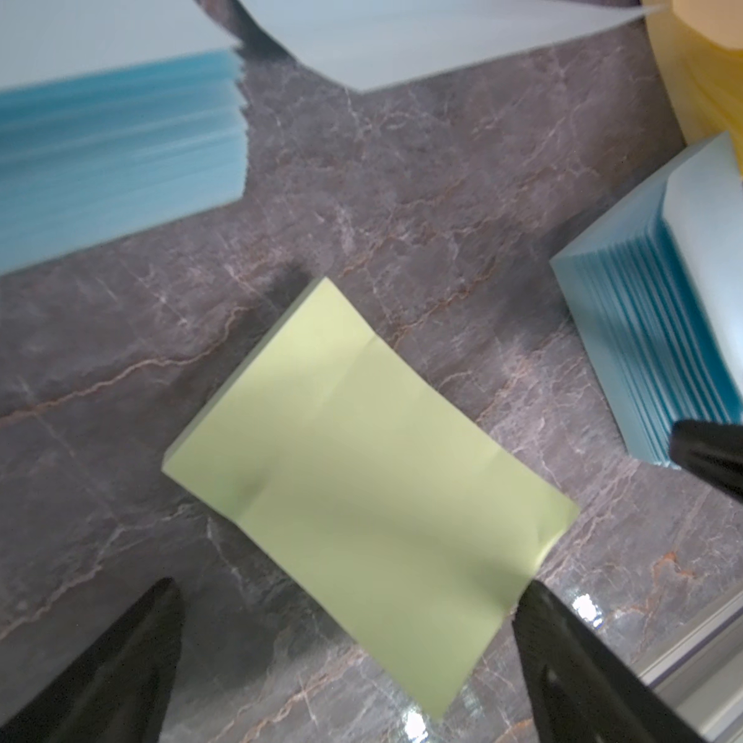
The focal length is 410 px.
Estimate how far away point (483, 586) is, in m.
0.088
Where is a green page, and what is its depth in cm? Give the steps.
Location: (360, 421)
Endpoints: (238, 369), (507, 615)
Size in pixels = sqrt((507 - 238)**2 + (615 - 369)**2) = 365 px
Actual size ~ 7.5 cm
Distance = focal length * actual size / size in pixels = 410 * 7.5 / 365 = 8.4 cm
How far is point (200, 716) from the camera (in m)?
0.100
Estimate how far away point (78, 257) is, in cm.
8.5
